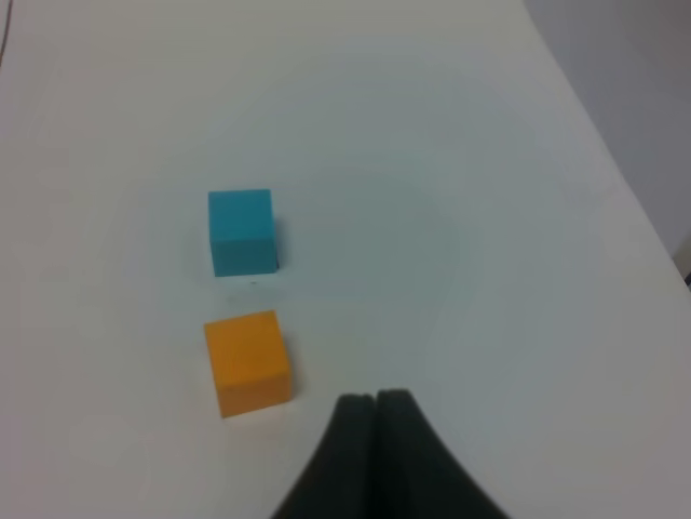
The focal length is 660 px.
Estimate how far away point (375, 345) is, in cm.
41.6
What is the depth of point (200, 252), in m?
0.450
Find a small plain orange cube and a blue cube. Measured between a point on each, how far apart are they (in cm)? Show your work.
Small plain orange cube: pixel (251, 367), depth ≈ 35.3 cm
Blue cube: pixel (241, 215), depth ≈ 42.1 cm
Gap in the image plane ≈ 8.7 cm
Depth gap = 42.1 − 35.3 = 6.8 cm
Distance = √(gap in the image plane² + depth gap²) = √(8.7² + 6.8²) = 11.0 cm
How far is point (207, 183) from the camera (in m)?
0.490
